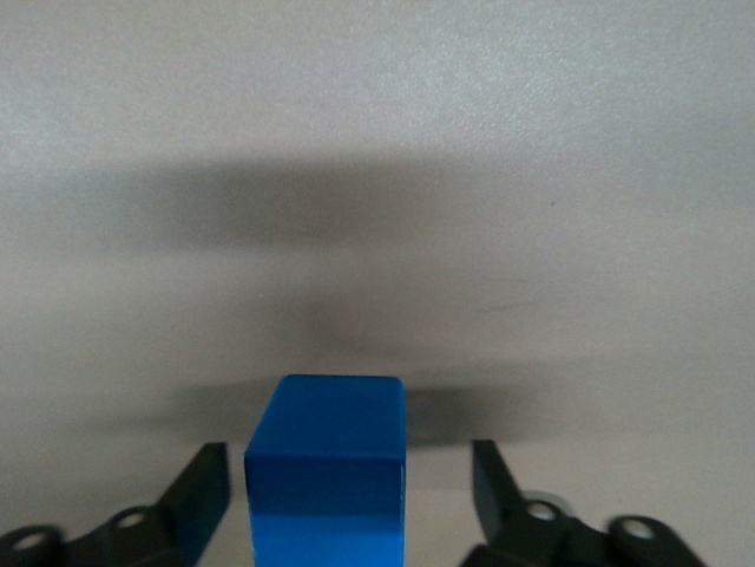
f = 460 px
Operator: Check the distance from my fingertips to the blue block.
Robot: Around 3.3 cm
